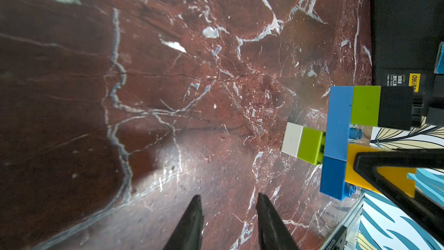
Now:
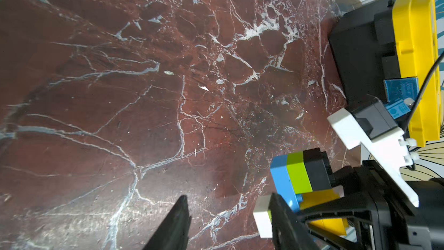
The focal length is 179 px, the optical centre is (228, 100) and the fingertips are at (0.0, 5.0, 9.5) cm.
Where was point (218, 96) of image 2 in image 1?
[207, 64]
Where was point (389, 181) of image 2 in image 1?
out of view
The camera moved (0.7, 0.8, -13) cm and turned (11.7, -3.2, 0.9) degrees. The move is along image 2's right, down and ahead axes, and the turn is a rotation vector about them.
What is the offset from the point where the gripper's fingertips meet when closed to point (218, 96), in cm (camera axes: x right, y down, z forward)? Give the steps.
Match in image 1: (207, 64)
Lens distortion: small
With the camera's turn undone = (207, 64) rotated by (-11.7, 3.2, -0.9) degrees = (217, 101)
Parallax in y = 101 - 96 = 5 px, too small to triangulate
Depth by eye ~ 25.3 cm
Right of the camera = (x - centre x) * depth / focal length = (218 - 228) * 25.3 / 179 = -1.4 cm
Down from the camera = (y - centre y) * depth / focal length = (96 - 100) * 25.3 / 179 = -0.6 cm
Offset = (right, down, depth) - fingertips = (-1.4, -0.6, 25.3) - (0.0, 5.0, 9.5) = (-1.4, -5.6, 15.8) cm
Would the fingertips close on that exact spot? no
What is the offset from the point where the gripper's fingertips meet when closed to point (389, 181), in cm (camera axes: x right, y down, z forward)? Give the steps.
Match in image 1: out of view, so can't triangulate
Depth by eye ~ 17.9 cm
Right of the camera ~ 16.2 cm
Down from the camera ~ 7.6 cm
Offset = (right, down, depth) - fingertips = (16.2, 7.6, 17.9) - (0.0, 5.0, 9.5) = (16.2, 2.6, 8.4) cm
Would the fingertips close on that exact spot? no
